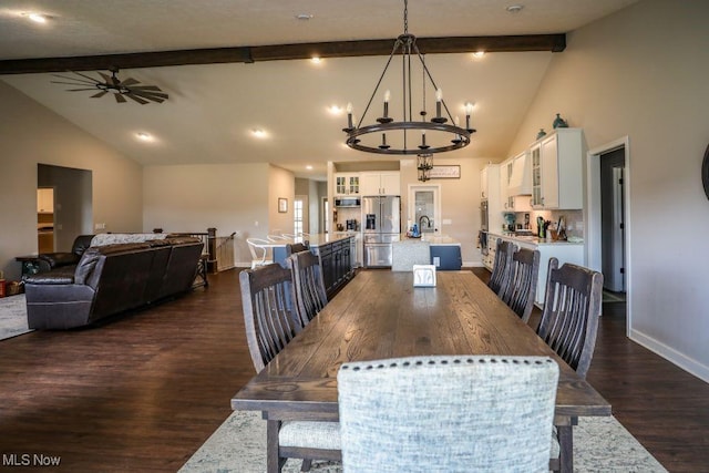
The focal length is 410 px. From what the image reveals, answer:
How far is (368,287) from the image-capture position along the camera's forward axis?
267 centimetres

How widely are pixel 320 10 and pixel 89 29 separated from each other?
3008 mm

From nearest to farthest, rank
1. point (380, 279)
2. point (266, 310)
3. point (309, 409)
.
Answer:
1. point (309, 409)
2. point (266, 310)
3. point (380, 279)

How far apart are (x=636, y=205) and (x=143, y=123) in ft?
28.5

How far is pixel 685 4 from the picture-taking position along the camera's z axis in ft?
10.5

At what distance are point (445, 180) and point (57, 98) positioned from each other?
812 cm

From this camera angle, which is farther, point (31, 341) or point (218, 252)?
point (218, 252)

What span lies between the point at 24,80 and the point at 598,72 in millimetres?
9036

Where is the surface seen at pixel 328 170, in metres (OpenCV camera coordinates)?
(-0.65, -1.65, 10.07)

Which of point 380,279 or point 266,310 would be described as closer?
point 266,310

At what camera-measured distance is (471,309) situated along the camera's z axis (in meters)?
2.02

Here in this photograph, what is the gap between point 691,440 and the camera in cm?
215

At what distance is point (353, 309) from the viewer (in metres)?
2.05

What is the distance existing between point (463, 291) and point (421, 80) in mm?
5064

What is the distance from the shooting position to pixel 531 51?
5.79m

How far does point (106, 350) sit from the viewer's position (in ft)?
12.4

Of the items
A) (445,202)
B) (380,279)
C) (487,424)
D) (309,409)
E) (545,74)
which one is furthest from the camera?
(445,202)

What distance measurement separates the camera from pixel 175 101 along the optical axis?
7.62m

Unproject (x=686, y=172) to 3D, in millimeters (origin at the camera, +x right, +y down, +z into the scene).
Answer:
(2626, -509, 3215)

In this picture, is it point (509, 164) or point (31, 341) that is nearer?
point (31, 341)

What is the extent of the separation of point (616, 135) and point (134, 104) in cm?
798

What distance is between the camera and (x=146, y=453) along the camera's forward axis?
83.4 inches

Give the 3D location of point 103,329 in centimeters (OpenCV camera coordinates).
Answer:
(-278, 103, 450)
